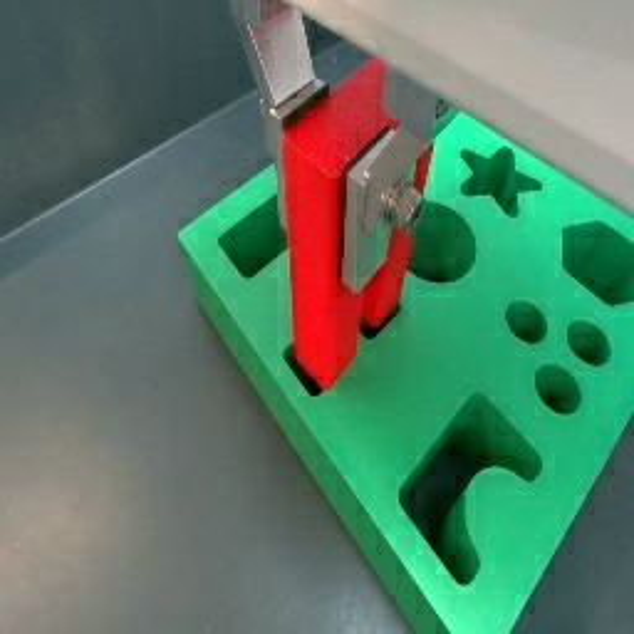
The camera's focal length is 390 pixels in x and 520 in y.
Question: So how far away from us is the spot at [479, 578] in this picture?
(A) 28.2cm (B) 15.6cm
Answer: B

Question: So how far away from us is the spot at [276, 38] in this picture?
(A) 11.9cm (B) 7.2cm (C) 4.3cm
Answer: A

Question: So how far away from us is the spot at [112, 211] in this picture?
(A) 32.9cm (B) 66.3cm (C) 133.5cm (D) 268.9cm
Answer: A

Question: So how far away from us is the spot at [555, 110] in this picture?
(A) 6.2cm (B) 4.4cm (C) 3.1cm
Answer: A

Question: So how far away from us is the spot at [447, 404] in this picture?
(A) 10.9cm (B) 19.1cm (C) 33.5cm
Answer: B

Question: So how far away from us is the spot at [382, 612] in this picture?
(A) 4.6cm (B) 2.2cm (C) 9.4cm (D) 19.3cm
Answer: D

